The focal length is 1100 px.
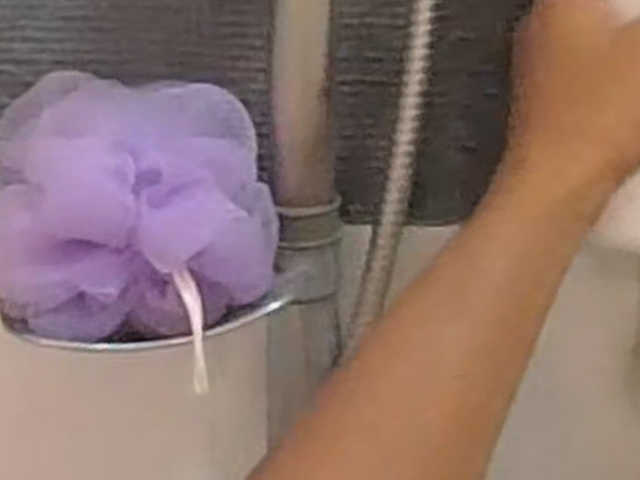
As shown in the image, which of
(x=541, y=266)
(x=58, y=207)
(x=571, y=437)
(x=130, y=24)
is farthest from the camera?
(x=571, y=437)

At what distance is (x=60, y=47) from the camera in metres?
0.506

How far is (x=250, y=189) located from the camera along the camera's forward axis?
1.426 ft

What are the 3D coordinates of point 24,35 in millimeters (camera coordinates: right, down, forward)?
(-137, -95, 505)

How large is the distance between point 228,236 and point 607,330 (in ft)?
0.714

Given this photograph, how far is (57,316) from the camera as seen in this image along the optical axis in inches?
16.86

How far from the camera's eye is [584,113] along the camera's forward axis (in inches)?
14.96

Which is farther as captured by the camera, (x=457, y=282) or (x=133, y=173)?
(x=133, y=173)

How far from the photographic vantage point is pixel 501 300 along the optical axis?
36.0 centimetres

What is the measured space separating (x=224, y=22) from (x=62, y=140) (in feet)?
0.365

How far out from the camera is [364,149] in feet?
1.655

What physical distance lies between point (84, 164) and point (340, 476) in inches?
6.61

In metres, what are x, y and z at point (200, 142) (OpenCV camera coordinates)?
(-0.047, -0.038, 0.432)

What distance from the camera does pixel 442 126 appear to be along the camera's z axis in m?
0.508

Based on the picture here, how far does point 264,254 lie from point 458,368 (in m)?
0.117

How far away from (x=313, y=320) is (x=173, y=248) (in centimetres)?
10.5

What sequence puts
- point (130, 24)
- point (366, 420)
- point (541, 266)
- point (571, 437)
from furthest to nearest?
point (571, 437)
point (130, 24)
point (541, 266)
point (366, 420)

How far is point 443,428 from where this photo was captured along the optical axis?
34.1cm

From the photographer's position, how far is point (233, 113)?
448mm

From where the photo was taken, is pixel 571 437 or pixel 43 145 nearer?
pixel 43 145

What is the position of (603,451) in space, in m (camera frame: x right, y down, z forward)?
(0.142, 0.105, 0.563)

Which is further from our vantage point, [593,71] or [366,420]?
[593,71]

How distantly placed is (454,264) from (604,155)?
0.223ft
